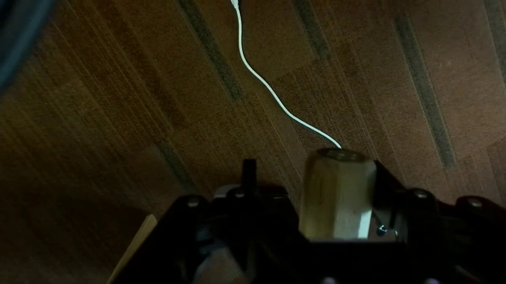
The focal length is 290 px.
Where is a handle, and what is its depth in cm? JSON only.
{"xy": [335, 197], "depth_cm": 14.4}
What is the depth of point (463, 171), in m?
1.163
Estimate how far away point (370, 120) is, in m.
1.053
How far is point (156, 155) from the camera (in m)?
0.978
